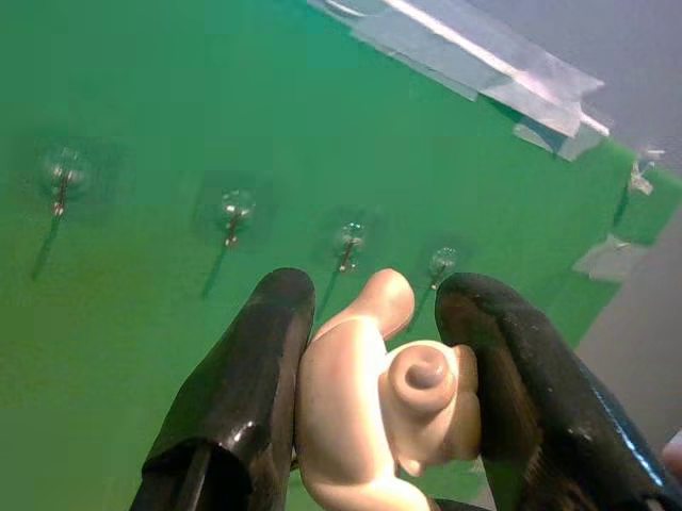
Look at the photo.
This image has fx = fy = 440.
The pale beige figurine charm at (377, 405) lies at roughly 6.9cm from the camera.
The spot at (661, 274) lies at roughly 48.1cm from the camera.
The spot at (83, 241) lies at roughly 27.4cm from the camera.
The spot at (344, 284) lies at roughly 35.0cm from the camera.
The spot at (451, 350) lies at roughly 7.6cm from the camera.
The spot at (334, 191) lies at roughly 31.3cm from the camera.
